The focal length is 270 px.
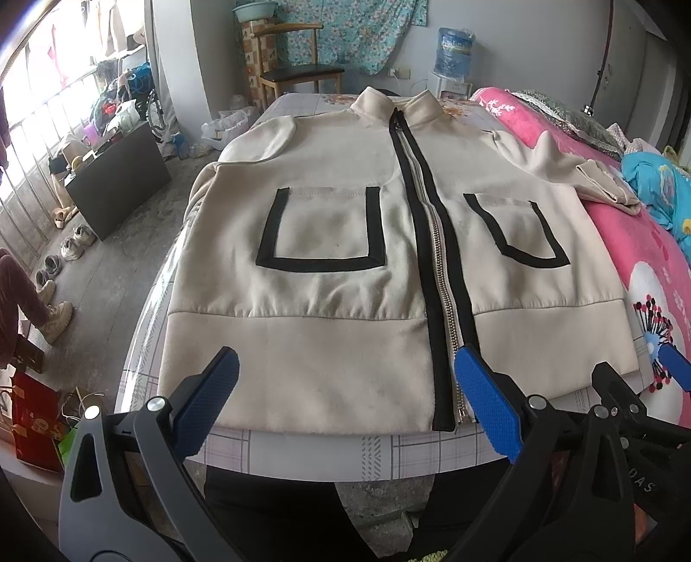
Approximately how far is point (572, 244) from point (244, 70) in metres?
2.127

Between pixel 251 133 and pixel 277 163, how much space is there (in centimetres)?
13.1

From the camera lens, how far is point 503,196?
0.297 metres

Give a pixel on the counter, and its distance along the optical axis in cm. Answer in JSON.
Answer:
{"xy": [346, 450], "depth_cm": 15.4}

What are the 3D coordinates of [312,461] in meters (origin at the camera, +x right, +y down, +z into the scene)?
(-0.024, 0.127, 0.149)

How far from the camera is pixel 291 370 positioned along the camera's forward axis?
18.0 centimetres

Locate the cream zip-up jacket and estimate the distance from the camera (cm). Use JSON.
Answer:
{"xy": [337, 268], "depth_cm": 22.6}

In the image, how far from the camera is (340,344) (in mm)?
191

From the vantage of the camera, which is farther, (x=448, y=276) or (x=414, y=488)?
(x=414, y=488)

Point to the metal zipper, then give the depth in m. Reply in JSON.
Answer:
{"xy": [445, 311], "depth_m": 0.203}

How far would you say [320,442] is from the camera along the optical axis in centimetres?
15.6

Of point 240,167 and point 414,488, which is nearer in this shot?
point 240,167

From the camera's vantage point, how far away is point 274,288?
21.5 cm

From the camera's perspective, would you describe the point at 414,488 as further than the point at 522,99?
No

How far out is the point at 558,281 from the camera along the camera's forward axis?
8.22 inches

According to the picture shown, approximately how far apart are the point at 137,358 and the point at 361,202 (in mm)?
277

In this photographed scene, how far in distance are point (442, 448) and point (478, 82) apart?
231.8 centimetres

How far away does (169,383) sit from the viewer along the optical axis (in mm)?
160

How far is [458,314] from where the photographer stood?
0.200 m

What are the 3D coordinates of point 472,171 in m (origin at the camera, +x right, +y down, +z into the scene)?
(0.176, -0.148, 0.326)
